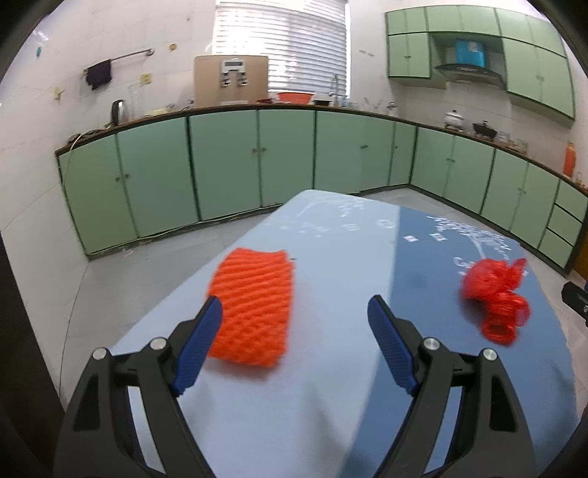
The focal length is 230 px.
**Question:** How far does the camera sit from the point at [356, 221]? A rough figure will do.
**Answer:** ~39 cm

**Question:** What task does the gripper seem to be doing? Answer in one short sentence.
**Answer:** It seems to be reaching over a table to handle the red items lying on it.

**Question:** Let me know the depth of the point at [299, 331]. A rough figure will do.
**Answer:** ~20 cm

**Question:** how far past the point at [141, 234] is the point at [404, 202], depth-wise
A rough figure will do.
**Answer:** ~76 cm

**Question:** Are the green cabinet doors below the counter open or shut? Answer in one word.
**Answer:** Shut

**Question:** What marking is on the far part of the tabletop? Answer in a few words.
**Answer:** a white floral-like pattern

